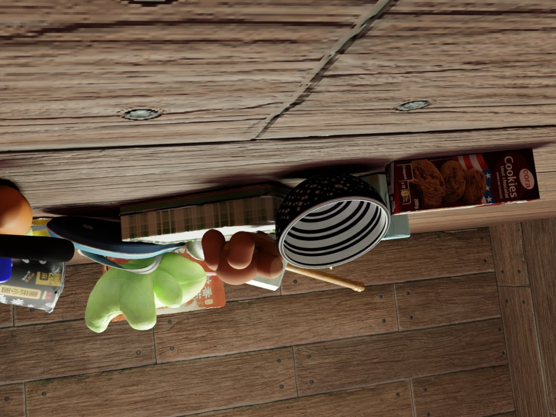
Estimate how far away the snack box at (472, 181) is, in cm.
54.3
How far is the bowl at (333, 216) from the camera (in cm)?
57.4
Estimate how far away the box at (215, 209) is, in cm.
65.9
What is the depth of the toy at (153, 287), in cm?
83.3
